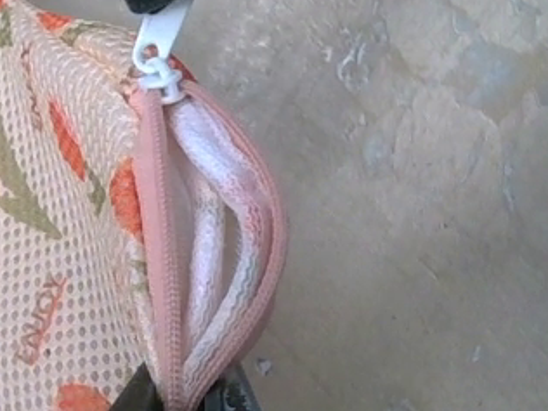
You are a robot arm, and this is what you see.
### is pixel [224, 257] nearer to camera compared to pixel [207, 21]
Yes.

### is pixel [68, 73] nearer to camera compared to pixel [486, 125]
Yes.

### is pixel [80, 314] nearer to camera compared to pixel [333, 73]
Yes.

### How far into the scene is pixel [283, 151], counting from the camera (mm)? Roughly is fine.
259 millimeters or so.

